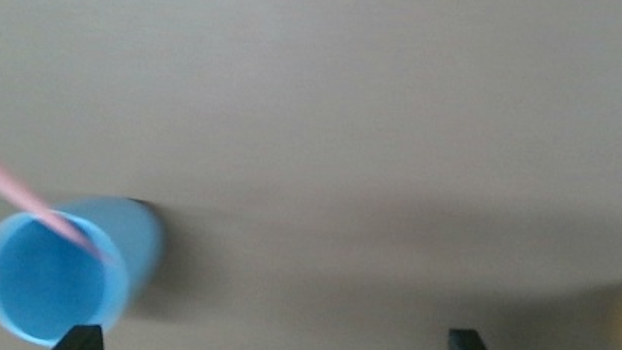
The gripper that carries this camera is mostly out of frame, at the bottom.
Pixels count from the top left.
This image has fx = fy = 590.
[INFO] the blue cup left-right relation to gripper: Left
[INFO] the blue cup forward separation from the jaw tips along the gripper's pointing direction: 8.2 inches
